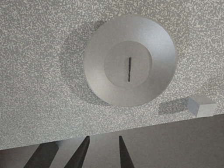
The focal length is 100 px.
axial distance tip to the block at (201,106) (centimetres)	13.5
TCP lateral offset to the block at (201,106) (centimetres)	20.6 to the right
